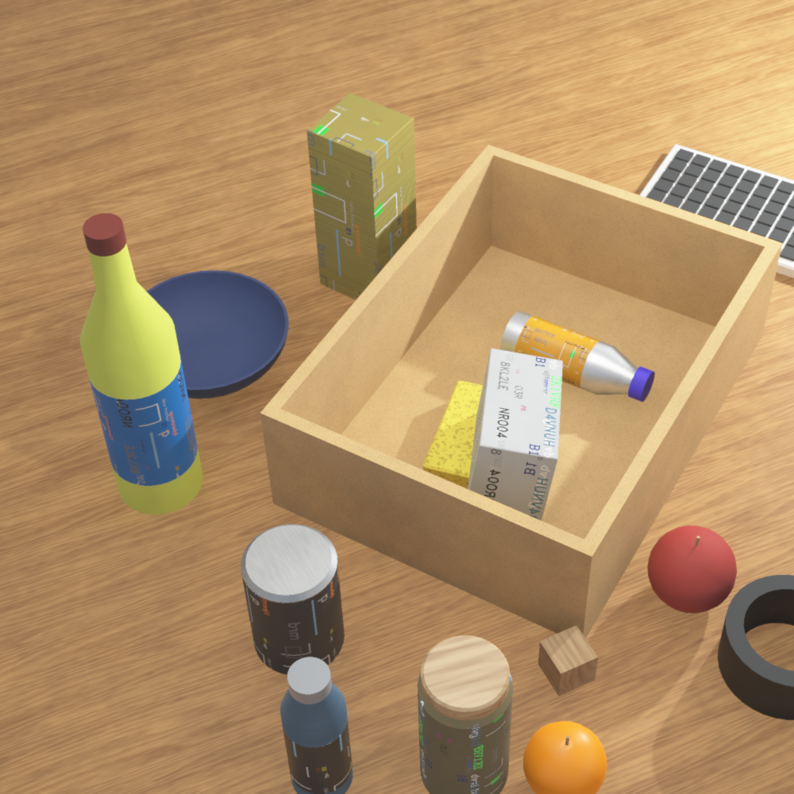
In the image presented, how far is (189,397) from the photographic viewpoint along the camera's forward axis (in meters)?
1.380

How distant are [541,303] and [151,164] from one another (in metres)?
0.474

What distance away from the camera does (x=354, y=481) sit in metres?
1.236

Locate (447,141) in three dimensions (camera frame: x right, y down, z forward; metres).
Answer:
(0.056, -0.282, 1.667)

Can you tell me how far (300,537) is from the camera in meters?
1.166

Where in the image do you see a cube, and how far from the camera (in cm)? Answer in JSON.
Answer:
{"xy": [568, 661], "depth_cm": 117.4}

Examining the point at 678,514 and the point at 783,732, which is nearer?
the point at 783,732

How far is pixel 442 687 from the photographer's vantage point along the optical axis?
1036 millimetres

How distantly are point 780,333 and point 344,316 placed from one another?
43.7cm

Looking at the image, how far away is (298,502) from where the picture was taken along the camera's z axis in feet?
4.284

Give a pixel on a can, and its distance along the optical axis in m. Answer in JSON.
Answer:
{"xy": [293, 596], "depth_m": 1.130}

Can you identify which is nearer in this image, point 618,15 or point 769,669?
point 769,669

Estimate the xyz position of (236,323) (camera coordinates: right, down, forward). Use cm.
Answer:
(-15.7, -7.2, 147.2)

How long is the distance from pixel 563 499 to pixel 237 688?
32.9 cm

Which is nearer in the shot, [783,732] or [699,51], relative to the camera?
[783,732]

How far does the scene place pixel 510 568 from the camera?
3.944 ft

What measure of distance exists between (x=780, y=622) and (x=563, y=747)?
244mm

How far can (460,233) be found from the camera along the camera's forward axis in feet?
4.786

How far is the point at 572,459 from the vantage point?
1351 mm
